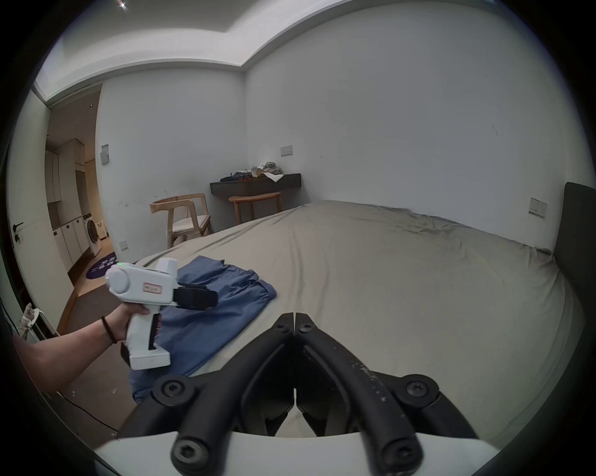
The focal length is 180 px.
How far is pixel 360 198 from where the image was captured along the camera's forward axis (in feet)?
4.316

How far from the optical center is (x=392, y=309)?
350 millimetres

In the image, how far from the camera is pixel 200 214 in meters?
1.715

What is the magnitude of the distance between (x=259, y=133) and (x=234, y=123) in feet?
1.415

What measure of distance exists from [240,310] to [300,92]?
1.832m

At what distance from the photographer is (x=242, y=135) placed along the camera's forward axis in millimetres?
2042

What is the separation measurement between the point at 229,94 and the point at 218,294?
254.8 cm

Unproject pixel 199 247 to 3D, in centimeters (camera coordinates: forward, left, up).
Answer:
(74.8, 46.4, -4.2)

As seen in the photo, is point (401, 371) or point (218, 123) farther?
point (218, 123)

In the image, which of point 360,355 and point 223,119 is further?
point 223,119

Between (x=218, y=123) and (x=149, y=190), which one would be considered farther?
(x=218, y=123)

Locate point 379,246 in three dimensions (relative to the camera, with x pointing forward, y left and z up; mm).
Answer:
(649, -322, -31)

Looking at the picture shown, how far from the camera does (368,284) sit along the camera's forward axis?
1.460 ft

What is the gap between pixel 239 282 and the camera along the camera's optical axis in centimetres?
45.1

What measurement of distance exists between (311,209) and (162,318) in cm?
108.6

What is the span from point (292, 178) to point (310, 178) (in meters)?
0.173

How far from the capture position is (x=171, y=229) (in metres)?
1.158

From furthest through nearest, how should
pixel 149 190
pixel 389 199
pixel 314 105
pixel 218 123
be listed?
pixel 218 123, pixel 149 190, pixel 314 105, pixel 389 199

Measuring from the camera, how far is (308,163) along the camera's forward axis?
156.3 cm

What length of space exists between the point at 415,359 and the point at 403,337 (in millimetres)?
56

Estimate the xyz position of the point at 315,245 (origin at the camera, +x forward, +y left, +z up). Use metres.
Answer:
(0.695, -0.070, -0.027)

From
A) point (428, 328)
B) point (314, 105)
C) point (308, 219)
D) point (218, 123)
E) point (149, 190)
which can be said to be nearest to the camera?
point (428, 328)

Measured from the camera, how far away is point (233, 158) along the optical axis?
2.054 metres
